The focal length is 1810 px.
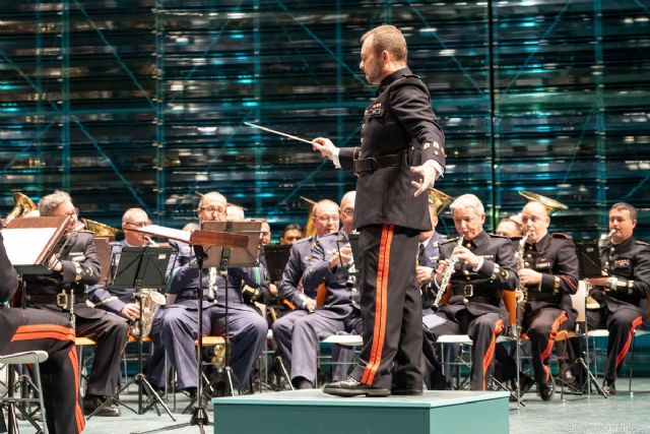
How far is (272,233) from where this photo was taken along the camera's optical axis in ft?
60.5

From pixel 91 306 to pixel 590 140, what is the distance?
6355 mm

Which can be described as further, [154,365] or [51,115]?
[51,115]

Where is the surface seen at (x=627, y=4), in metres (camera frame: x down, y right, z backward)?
(-2.09, 2.97, -17.79)

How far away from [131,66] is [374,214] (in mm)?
11793

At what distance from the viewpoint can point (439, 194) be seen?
1379 cm

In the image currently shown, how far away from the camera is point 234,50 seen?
18640 mm

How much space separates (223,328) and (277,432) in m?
5.45

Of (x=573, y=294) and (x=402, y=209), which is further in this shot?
(x=573, y=294)

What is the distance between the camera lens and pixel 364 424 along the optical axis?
22.4ft

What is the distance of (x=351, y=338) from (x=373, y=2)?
7.24 metres

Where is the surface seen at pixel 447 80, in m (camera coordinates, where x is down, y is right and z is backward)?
(-1.36, 1.22, -18.01)

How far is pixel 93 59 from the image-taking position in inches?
740

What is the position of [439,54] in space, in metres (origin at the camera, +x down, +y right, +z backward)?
(-1.62, 1.14, -18.05)

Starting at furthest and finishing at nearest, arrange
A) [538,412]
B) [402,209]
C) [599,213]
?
1. [599,213]
2. [538,412]
3. [402,209]

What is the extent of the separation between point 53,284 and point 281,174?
22.4ft

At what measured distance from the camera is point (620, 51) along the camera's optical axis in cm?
1776

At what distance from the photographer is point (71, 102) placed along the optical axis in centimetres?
1877

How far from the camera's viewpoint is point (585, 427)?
10168mm

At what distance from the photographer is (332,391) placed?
7223 millimetres

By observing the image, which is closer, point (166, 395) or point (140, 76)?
point (166, 395)

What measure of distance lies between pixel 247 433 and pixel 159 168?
11.6 meters

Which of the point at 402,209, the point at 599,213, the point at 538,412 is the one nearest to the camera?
the point at 402,209
